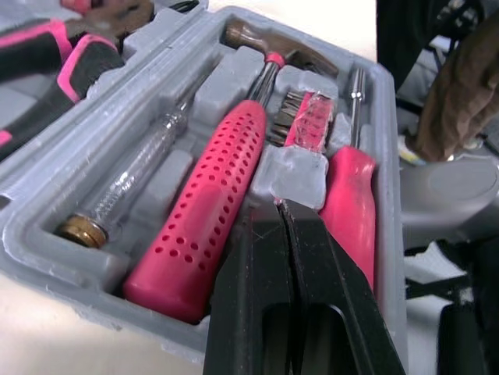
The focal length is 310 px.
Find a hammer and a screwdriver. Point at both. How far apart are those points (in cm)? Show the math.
Hammer: at (270, 43), depth ≈ 18.9 cm
Screwdriver: at (347, 214), depth ≈ 11.5 cm
Gap across the image ≈ 10.1 cm
Depth gap = 18.9 - 11.5 = 7.4 cm
Distance = sqrt(gap across the image^2 + depth gap^2) = sqrt(10.1^2 + 7.4^2) = 12.5 cm
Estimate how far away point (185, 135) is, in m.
0.133
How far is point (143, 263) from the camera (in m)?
0.089
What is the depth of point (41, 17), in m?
0.143
